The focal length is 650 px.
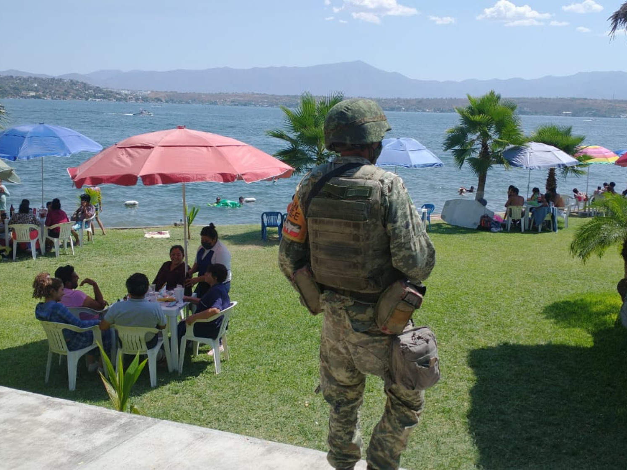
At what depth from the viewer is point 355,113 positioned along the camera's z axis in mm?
3308

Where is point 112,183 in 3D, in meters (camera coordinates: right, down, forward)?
(-2.21, -0.57, 7.25)

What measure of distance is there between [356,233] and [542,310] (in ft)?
20.2

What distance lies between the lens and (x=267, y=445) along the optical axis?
4104 mm

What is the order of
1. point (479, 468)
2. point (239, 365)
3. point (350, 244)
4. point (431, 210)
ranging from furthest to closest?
point (431, 210)
point (239, 365)
point (479, 468)
point (350, 244)

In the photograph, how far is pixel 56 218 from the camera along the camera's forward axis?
13.2m

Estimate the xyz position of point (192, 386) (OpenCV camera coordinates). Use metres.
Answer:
(-1.13, 1.42, 6.15)

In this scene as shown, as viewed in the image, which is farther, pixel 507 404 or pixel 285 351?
pixel 285 351

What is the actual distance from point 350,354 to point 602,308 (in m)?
6.10

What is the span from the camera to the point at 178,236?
16573 mm

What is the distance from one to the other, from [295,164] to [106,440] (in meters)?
12.6

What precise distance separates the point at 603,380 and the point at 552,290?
4.04m

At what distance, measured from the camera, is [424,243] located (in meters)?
3.21

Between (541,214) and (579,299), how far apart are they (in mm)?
9110

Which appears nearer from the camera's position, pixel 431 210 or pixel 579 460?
pixel 579 460

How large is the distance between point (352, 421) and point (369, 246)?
38.9 inches

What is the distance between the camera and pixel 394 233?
3.15 m

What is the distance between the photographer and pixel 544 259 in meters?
12.8

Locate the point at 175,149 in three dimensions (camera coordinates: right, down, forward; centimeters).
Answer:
(-155, -96, 738)

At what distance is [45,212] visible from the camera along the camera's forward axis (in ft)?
49.8

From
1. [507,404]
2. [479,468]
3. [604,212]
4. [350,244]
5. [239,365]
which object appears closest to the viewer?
[350,244]

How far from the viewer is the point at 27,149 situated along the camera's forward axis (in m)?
13.7

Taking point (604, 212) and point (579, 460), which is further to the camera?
point (604, 212)
